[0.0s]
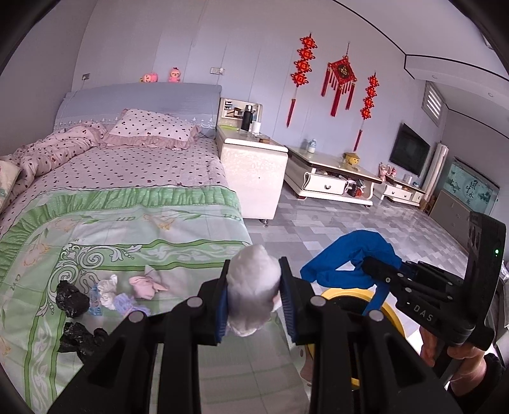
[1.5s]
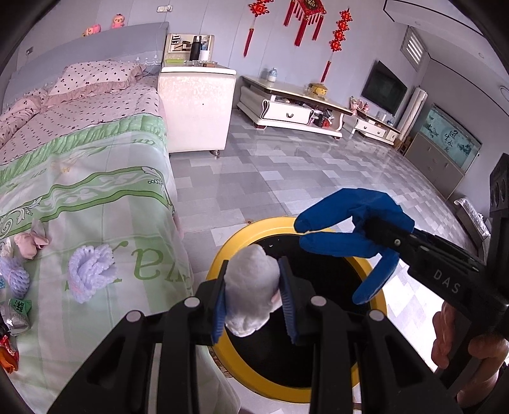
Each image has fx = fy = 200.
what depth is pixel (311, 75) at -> 210.9 centimeters.
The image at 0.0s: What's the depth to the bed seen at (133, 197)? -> 62.3 centimeters.
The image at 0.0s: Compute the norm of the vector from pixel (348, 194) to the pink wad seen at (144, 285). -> 257.2 centimeters.
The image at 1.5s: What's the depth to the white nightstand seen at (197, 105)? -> 97.3 centimeters.
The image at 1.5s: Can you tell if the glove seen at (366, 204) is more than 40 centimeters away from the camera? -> No.
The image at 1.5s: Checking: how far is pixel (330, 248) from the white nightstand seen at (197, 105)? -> 114.0 centimeters.
